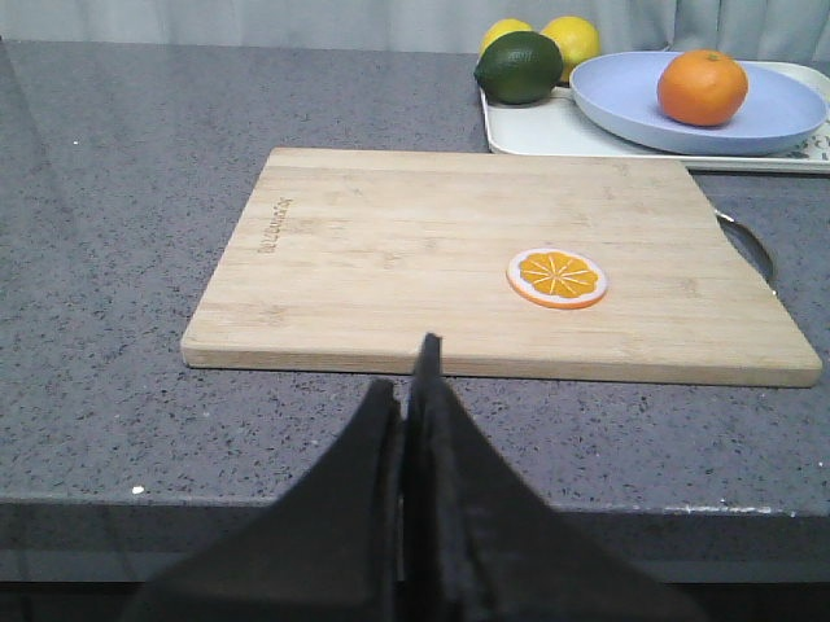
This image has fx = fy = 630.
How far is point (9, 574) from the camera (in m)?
0.298
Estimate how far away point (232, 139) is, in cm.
57.2
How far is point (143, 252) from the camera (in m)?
0.424
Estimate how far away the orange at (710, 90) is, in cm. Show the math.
True size: about 7.4 cm
Endpoints: (661, 74), (744, 101)
Size in pixels = sqrt((744 - 661)^2 + (101 - 74)^2) = 87 px
Depth = focal length * true size / size in pixels = 630 * 7.4 / 87 = 53.6 cm
